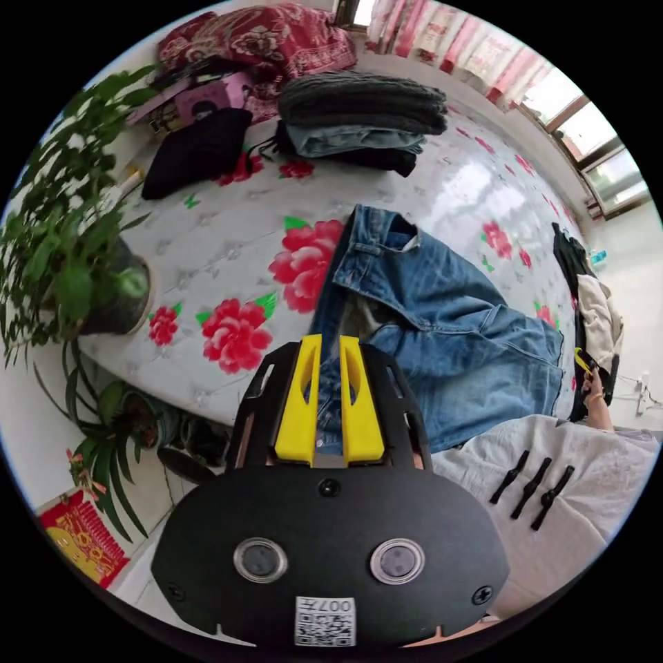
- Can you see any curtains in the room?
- Yes, near the top right.
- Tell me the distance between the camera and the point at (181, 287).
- 30.5 centimetres
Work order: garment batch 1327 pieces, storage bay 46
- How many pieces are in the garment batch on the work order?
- The garment batch has 1327 pieces.
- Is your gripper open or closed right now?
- My gripper is open slightly, with a gap between its two yellow fingers.
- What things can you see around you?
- Jeans, folded clothes, potted plants, a red patterned cloth, curtains, a window and a person's arm.
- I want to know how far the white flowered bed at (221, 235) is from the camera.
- 32.0 centimetres
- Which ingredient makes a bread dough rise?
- Yeast.
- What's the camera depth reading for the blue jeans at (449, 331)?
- 31.2 centimetres
